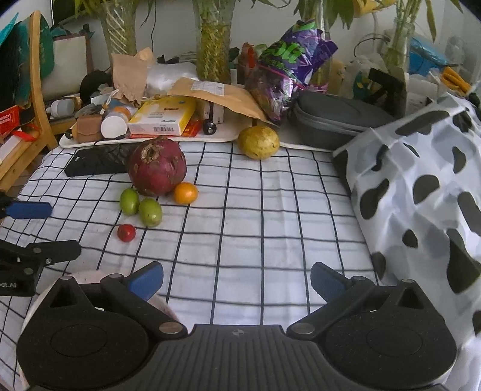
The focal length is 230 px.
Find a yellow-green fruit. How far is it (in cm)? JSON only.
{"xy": [258, 142], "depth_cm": 31.8}
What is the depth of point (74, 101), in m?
0.663
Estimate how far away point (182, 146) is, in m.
0.367
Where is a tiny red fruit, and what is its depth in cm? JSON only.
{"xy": [126, 232], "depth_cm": 23.8}
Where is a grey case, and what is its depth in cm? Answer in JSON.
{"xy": [336, 115], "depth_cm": 30.9}
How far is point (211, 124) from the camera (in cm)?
38.5
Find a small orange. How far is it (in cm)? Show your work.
Location: (186, 192)
Endpoints: (185, 204), (186, 182)
Span in pixels = √((186 − 185)² + (204 − 182)²) = 22 px
Actual span ≈ 2.8 cm
Depth = focal length × actual span / span in pixels = 230 × 2.8 / 22 = 29.3 cm
